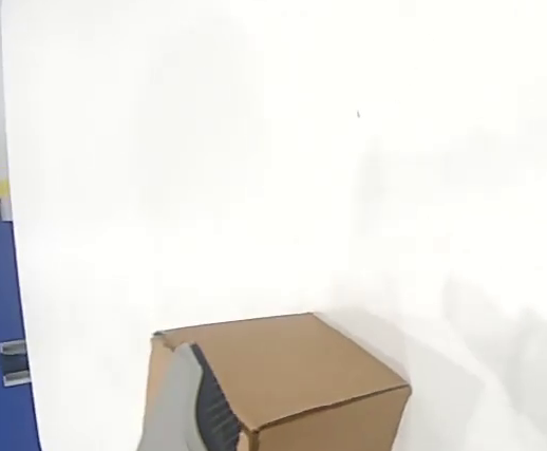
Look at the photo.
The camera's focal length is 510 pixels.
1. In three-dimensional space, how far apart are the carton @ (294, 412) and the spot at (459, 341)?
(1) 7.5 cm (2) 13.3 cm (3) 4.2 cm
1
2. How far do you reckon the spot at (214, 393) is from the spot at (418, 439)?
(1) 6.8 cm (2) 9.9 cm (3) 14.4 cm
3
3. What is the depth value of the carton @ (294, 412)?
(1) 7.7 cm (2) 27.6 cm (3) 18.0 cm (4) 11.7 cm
3
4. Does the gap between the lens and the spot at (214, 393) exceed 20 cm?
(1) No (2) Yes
1
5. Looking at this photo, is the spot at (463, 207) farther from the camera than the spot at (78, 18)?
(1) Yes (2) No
2
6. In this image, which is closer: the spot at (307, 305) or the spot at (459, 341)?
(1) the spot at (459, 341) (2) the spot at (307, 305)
1
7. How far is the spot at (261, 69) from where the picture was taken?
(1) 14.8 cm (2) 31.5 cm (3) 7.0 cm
2
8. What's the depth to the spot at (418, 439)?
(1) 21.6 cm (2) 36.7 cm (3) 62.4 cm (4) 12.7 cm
1
